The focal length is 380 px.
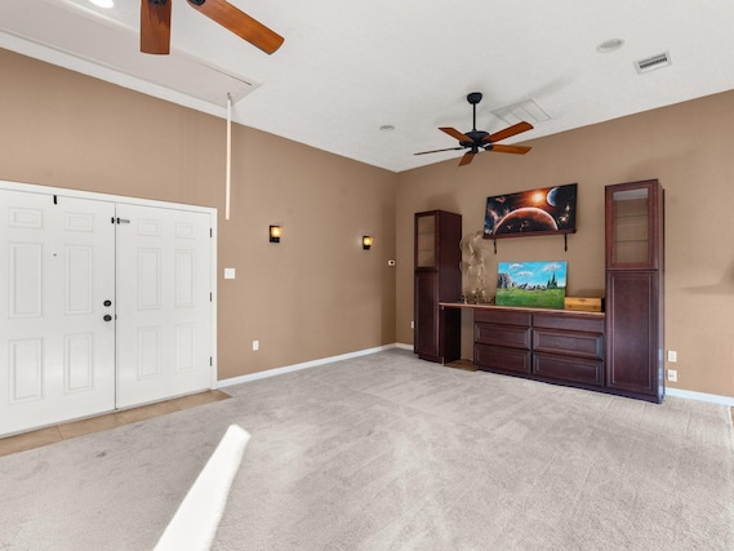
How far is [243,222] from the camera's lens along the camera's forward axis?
486 centimetres

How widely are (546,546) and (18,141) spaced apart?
193 inches

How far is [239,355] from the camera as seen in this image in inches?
189

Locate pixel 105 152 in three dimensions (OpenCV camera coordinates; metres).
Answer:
(-2.60, -1.22, 3.78)

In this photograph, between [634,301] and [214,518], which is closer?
[214,518]

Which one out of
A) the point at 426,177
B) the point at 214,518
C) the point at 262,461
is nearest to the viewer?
the point at 214,518

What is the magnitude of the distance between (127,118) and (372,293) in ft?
13.6

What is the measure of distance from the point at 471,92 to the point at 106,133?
3723 mm

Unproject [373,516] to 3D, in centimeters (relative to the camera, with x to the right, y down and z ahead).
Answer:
(4, 135, 212)

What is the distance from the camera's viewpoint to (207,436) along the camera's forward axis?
3.22 meters

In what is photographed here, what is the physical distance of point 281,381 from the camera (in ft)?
15.9

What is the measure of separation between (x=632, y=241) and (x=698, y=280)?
2.52 feet

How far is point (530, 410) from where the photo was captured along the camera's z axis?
372 cm

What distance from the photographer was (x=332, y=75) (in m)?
3.68

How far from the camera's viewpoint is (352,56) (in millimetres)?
3355

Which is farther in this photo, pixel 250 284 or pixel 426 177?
pixel 426 177

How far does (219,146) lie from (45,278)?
7.47 ft

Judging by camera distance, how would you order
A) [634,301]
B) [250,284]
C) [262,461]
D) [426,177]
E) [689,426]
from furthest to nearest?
[426,177]
[250,284]
[634,301]
[689,426]
[262,461]

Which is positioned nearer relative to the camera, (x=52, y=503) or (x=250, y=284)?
(x=52, y=503)

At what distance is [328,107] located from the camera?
438cm

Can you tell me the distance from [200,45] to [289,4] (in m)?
0.97

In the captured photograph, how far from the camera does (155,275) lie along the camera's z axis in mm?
4129

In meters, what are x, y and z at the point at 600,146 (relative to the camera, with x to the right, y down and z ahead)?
(2.91, -1.61, 4.68)
